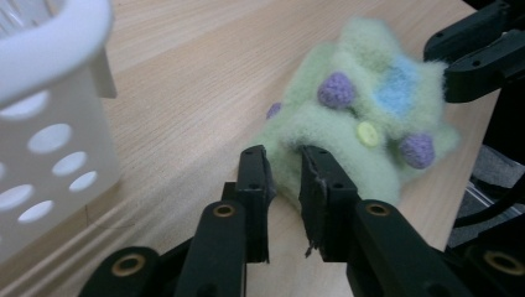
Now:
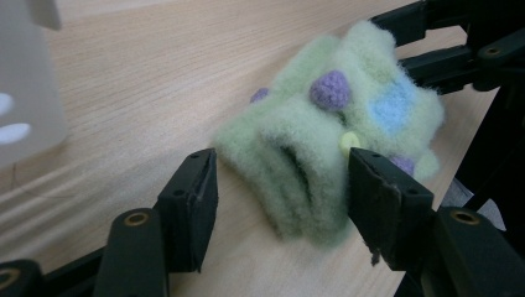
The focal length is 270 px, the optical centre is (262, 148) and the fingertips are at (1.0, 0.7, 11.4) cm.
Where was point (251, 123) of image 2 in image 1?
[271, 135]
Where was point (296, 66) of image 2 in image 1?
[301, 77]
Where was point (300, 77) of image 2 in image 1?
[306, 86]
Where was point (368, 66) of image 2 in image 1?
[364, 60]
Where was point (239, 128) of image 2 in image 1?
[261, 142]
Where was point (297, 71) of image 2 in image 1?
[303, 81]
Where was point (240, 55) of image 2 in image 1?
[250, 76]
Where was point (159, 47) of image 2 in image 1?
[179, 85]
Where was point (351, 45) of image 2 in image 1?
[345, 45]
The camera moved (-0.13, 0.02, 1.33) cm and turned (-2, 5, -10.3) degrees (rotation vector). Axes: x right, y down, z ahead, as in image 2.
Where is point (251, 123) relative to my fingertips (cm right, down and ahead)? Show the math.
In image 1: (271, 135)
Lens distortion: small
Without the rotation = (271, 135) rotated by (2, -5, 10.3) degrees = (251, 125)
Parallax in y = 125 - 123 = 2 px, too small to triangulate
Depth by eye ≈ 12.1 cm
Right of the camera = (x - centre x) × depth / focal length = (251 - 262) × 12.1 / 270 = -0.5 cm
Down from the camera = (y - centre y) × depth / focal length = (123 - 148) × 12.1 / 270 = -1.1 cm
Offset = (right, down, depth) - fingertips = (-0.5, -1.1, 12.1) - (1.0, 0.7, 11.4) = (-1.5, -1.8, 0.7) cm
Between the fingers? maybe
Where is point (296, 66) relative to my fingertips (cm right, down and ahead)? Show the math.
In image 1: (301, 77)
Lens distortion: small
Without the rotation = (301, 77) rotated by (2, -5, 10.3) degrees = (290, 74)
Parallax in y = 74 - 66 = 8 px, too small to triangulate
Depth by eye ≈ 14.2 cm
Right of the camera = (x - centre x) × depth / focal length = (296 - 262) × 14.2 / 270 = 1.8 cm
Down from the camera = (y - centre y) × depth / focal length = (66 - 148) × 14.2 / 270 = -4.3 cm
Offset = (right, down, depth) - fingertips = (1.8, -4.3, 14.2) - (1.0, 0.7, 11.4) = (0.8, -5.0, 2.8) cm
Between the fingers? no
